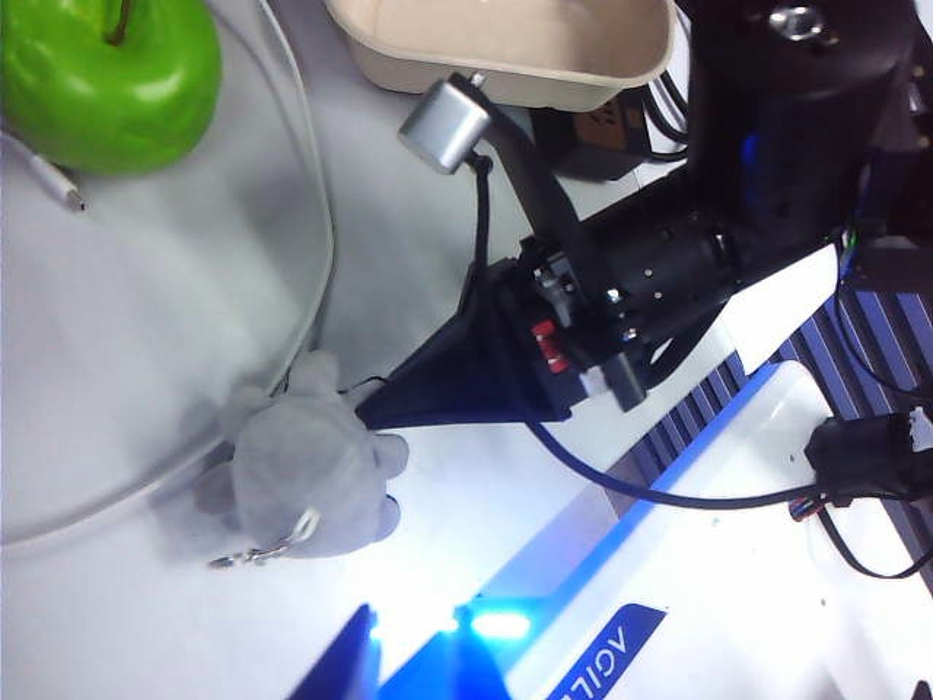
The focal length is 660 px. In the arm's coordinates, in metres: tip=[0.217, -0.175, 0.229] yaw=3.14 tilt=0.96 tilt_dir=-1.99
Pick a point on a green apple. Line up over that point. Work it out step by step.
Green apple: pixel (111, 80)
Where the gripper would land: (184, 593)
Error right in the image ≈ -0.061 m
Error up in the image ≈ 0.166 m
Image right, in the arm's axes = (cos(yaw), sin(yaw)) = (cos(3.14), sin(3.14)) = (-1.000, 0.002)
Image up, in the arm's axes = (-sin(yaw), cos(yaw)) = (-0.002, -1.000)
Move = error right * image right + error up * image up = -0.061 * (-1.000, 0.002) + 0.166 * (-0.002, -1.000) = (0.061, -0.166) m
New position = tip + move = (0.217, -0.175) + (0.061, -0.166) = (0.278, -0.341) m
Length of the move = sqrt(0.061^2 + (-0.166)^2) = 0.177 m
Lined up to begin with (within 0.02 m)? 0.177 >= 0.02, so no
